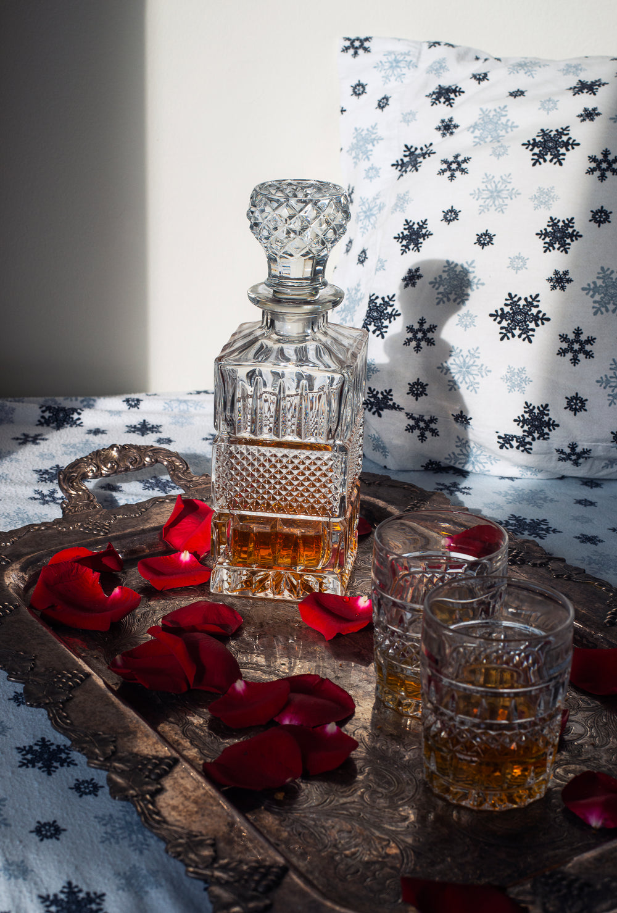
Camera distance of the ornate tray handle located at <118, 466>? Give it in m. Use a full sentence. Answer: From where the picture was taken, the ornate tray handle located at <118, 466> is about 0.891 m away.
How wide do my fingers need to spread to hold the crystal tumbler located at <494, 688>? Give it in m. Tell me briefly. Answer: The crystal tumbler located at <494, 688> is roughly 0.065 m across.
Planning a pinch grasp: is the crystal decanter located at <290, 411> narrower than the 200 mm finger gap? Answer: yes
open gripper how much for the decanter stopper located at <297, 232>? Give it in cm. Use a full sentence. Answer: Measured across, the decanter stopper located at <297, 232> comes to 6.4 cm.
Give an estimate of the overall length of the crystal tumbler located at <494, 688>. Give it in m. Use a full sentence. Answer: In real life, the crystal tumbler located at <494, 688> is about 0.105 m long.
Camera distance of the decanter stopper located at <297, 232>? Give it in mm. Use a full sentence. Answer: From the lens, the decanter stopper located at <297, 232> is about 689 mm away.
